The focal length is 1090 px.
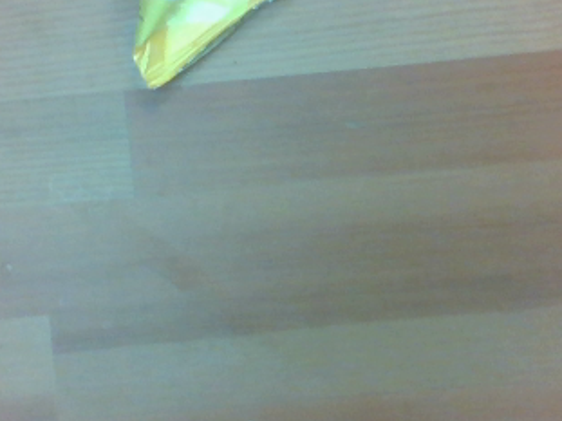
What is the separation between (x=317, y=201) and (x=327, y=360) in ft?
0.20

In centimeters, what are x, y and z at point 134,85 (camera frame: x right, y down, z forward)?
(-5.7, -4.8, 42.1)

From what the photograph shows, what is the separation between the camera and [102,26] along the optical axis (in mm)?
420

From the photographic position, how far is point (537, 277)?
42.8 centimetres

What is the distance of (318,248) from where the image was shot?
16.71 inches

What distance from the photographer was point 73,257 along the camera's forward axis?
0.42m

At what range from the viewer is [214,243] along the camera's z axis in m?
0.42

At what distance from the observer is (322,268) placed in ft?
1.39

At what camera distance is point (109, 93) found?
1.380 ft

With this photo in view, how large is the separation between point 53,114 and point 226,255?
0.284 feet

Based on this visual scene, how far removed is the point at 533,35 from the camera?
0.42 meters

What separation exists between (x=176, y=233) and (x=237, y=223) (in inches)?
0.95

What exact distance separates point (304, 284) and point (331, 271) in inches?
0.45

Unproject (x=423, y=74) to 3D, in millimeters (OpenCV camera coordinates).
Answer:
(55, -52, 424)

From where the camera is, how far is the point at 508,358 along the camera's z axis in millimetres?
428

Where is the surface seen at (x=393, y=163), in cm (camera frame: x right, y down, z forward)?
(4.3, -1.8, 42.5)

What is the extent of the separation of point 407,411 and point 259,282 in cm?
7.5

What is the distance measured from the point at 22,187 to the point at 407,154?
0.490 feet
